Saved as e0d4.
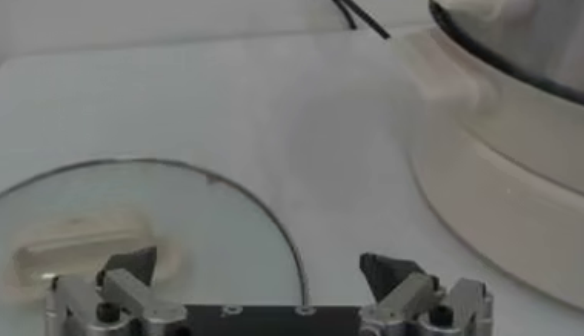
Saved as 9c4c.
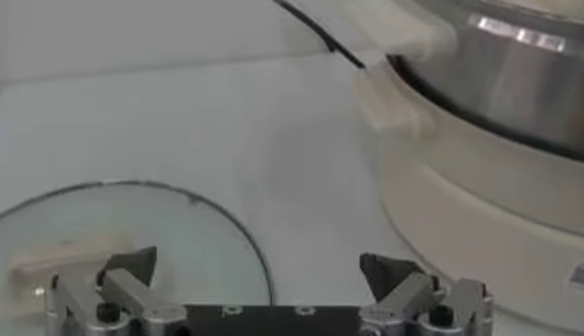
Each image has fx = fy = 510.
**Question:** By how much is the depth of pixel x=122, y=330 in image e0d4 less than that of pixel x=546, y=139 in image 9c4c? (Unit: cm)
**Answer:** 16.4 centimeters.

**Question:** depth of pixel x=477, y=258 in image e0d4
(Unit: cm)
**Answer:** Approximately 39.6 centimeters.

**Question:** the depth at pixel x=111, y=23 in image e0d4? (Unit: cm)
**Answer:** Approximately 60.7 centimeters.

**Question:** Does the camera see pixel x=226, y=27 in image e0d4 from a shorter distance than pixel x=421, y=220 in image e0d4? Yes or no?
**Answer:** No.

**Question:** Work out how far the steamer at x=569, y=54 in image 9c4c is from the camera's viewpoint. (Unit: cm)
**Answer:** Approximately 27.9 centimeters.

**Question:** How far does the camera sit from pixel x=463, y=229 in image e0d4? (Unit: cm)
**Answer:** Approximately 39.1 centimeters.

